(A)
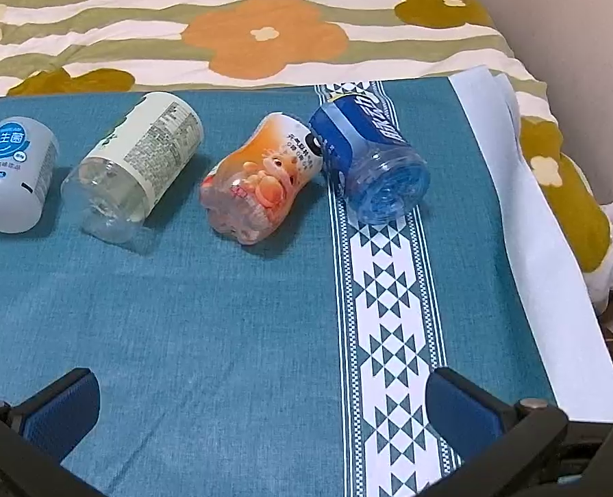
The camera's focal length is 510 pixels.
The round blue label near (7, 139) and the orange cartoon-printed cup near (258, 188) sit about 7.8 in from each other.
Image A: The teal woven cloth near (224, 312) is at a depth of 13.1 in.
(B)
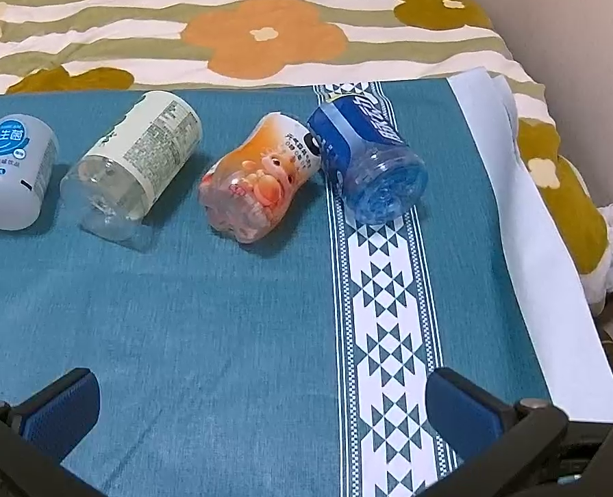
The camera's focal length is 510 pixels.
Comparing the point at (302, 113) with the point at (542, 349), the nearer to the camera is the point at (542, 349).
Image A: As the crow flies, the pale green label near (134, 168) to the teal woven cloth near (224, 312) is 4.5 in.
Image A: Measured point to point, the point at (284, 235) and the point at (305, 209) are 1.2 in apart.
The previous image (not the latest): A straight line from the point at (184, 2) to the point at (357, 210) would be 30.3 in long.
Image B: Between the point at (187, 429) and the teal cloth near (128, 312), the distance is 3.6 in.
